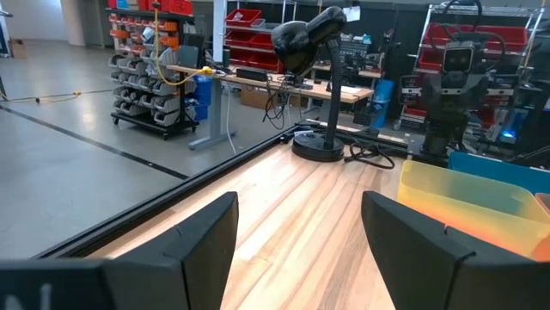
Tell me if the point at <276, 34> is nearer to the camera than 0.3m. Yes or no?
No.
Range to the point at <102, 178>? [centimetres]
Roughly 215.1cm.
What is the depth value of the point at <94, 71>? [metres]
Maybe 5.659m.
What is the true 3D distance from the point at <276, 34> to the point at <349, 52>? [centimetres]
Roughly 456.7cm in a straight line.
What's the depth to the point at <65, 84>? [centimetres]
It's about 470.1cm away.
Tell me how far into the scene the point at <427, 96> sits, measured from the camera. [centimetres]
Roughly 51.9cm from the viewpoint.
